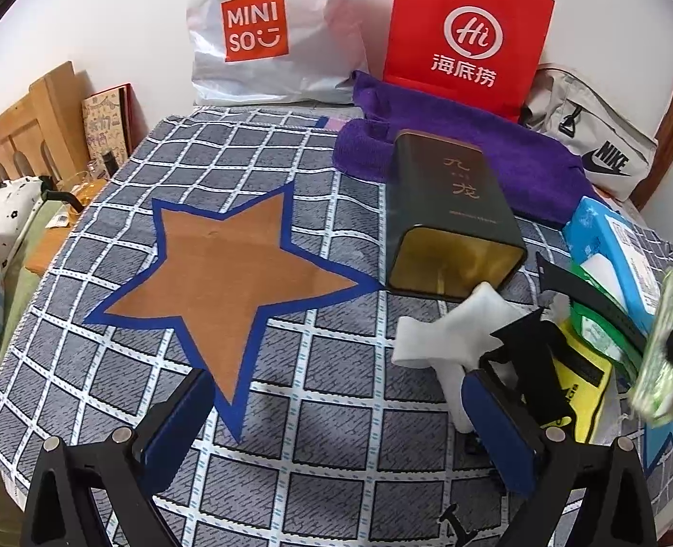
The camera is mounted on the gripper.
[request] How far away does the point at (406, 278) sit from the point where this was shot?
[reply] It's roughly 18.1 cm from the lens.
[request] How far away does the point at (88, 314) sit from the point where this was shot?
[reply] It's roughly 14.9 cm from the lens.
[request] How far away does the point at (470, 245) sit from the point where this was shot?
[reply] It's roughly 15.0 cm from the lens.
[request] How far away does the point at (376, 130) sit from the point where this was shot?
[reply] It's roughly 25.8 cm from the lens.
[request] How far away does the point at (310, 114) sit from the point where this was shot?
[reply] It's roughly 33.7 cm from the lens.
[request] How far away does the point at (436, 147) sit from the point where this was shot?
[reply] It's roughly 19.9 cm from the lens.
